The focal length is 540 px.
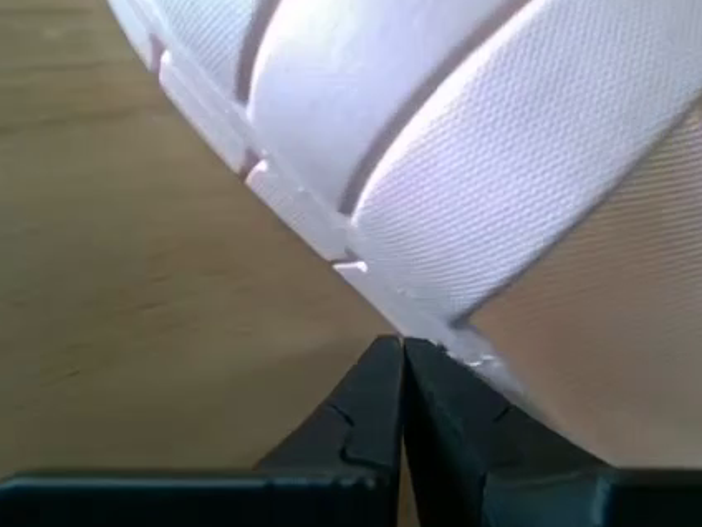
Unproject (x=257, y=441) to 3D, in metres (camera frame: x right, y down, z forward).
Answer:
(-0.018, 0.034, 0.103)

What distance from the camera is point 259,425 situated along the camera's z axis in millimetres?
103

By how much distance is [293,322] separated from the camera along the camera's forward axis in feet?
0.356

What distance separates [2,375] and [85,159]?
0.039m

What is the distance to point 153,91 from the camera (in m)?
0.102

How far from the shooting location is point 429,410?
80 millimetres

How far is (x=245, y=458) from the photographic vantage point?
102mm

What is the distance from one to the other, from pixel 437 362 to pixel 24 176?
77mm

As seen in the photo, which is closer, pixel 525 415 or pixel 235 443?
pixel 525 415

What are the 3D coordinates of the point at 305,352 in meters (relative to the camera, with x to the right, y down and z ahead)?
(-0.009, 0.018, 0.109)

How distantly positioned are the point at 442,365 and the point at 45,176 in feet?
0.247

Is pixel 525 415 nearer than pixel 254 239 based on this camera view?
Yes

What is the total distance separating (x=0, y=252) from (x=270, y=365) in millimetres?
50

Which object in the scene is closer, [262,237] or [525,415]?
[525,415]

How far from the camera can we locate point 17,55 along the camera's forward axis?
0.094m

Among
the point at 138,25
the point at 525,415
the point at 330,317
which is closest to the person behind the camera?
the point at 525,415

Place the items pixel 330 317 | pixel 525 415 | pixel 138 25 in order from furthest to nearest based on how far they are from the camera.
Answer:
pixel 330 317 > pixel 138 25 > pixel 525 415

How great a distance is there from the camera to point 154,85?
0.337 feet

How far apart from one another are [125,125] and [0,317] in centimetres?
3.9

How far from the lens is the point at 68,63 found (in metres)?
0.097

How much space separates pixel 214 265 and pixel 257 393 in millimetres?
26

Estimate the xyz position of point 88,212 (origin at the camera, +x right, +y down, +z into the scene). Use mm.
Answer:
(-46, -9, 95)

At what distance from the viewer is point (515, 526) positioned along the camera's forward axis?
0.052m
